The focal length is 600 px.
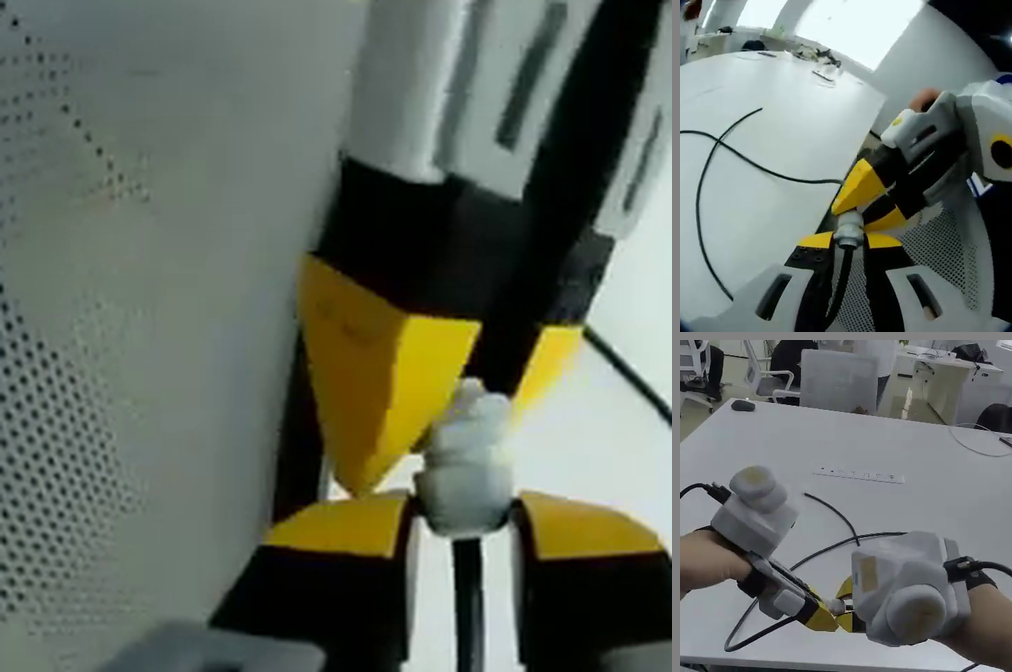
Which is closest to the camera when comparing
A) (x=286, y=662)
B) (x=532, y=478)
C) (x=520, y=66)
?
(x=286, y=662)

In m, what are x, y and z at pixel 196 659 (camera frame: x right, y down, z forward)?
(-0.018, 0.038, 0.062)

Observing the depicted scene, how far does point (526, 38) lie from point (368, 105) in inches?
1.01

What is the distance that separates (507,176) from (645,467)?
269 millimetres

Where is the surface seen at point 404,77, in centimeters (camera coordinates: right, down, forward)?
(0.9, -3.5, 7.6)

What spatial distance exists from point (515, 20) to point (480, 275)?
0.04 meters

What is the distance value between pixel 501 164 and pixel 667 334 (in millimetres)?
305

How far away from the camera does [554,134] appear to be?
116 mm

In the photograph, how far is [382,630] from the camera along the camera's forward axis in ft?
0.23

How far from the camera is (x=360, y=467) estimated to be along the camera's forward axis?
112mm

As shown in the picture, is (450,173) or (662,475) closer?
(450,173)

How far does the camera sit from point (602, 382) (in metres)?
0.31

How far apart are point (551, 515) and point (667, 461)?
0.25 m

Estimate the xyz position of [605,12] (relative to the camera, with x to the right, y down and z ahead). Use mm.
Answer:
(55, -68, 103)

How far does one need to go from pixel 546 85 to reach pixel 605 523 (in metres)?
0.08

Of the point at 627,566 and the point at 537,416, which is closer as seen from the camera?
the point at 627,566

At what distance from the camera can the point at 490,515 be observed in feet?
0.37

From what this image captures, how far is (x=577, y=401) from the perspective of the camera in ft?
0.99

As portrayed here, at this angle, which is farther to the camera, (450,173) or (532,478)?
(532,478)

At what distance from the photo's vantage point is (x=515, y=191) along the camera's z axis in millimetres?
92

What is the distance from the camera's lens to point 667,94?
0.11 metres

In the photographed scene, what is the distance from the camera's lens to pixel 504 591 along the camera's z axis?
257mm

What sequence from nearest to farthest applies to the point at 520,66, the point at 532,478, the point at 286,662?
the point at 286,662 → the point at 520,66 → the point at 532,478
